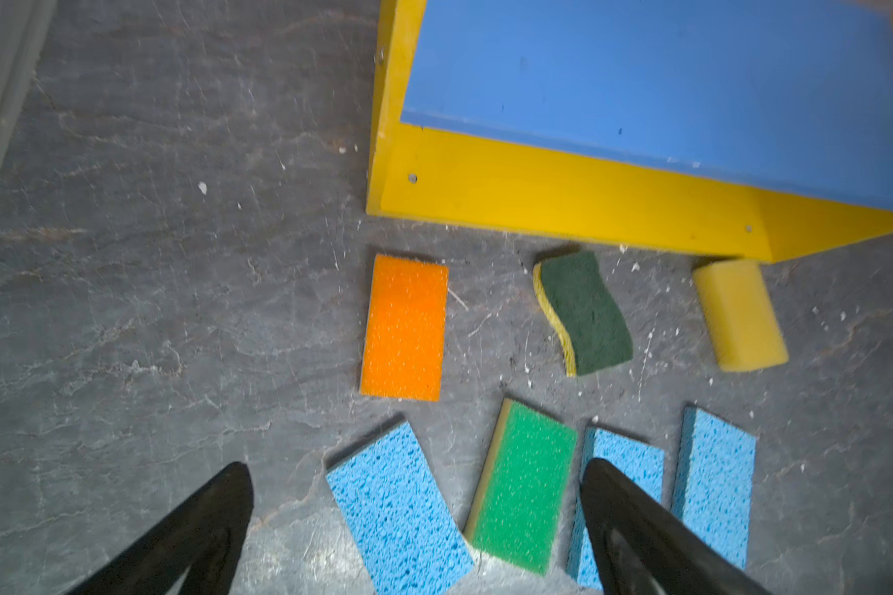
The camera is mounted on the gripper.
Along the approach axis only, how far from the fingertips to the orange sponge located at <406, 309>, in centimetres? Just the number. 19.9
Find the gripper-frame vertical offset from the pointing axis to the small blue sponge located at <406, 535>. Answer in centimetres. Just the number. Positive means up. -19.6
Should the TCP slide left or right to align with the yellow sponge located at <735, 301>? right
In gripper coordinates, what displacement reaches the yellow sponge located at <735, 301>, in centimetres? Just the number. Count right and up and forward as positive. (34.7, -8.9, 26.5)
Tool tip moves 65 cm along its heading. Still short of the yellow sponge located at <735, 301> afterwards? no
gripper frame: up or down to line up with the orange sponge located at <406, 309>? down
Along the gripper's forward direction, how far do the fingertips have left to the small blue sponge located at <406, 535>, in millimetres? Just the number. 97
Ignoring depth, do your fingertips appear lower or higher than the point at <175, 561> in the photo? higher
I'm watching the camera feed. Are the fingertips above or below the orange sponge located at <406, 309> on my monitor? below
